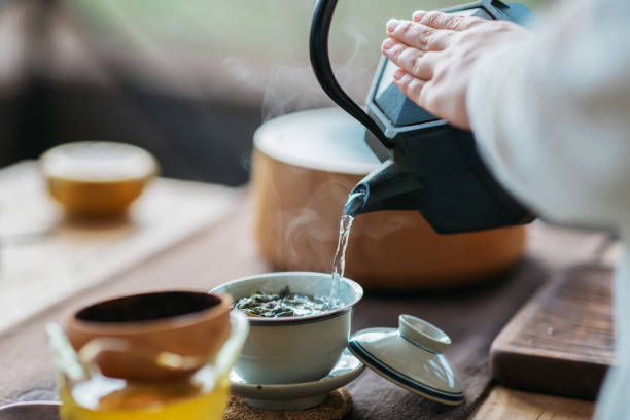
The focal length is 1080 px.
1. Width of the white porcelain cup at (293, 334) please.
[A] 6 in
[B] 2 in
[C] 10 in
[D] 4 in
[D] 4 in
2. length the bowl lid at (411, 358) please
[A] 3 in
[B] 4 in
[A] 3 in
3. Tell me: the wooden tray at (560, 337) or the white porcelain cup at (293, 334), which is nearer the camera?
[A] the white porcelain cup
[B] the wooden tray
[A] the white porcelain cup
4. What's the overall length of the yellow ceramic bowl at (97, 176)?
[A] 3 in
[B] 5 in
[B] 5 in
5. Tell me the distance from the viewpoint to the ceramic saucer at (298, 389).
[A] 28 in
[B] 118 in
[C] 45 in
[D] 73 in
[A] 28 in
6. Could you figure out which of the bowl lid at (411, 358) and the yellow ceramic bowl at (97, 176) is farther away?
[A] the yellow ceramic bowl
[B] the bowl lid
[A] the yellow ceramic bowl
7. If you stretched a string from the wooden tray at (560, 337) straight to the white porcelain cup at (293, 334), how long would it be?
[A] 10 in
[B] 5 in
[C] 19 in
[A] 10 in
